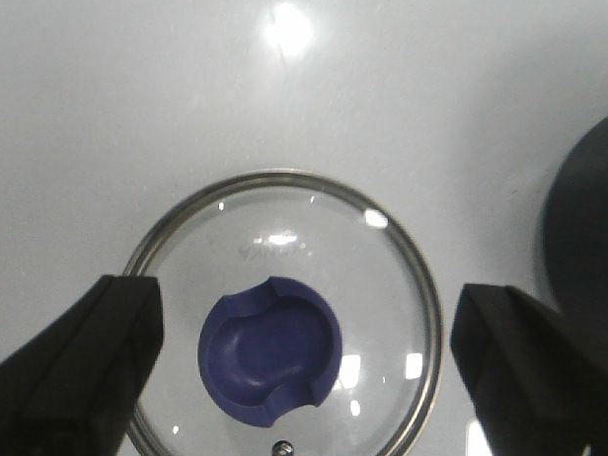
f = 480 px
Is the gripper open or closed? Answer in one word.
Open
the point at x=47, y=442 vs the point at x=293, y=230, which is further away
point at x=293, y=230
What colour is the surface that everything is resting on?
The surface is light grey.
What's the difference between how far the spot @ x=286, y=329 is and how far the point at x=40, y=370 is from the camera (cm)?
13.4
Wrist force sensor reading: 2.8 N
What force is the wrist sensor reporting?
2.8 N
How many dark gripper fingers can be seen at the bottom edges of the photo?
Two fingers
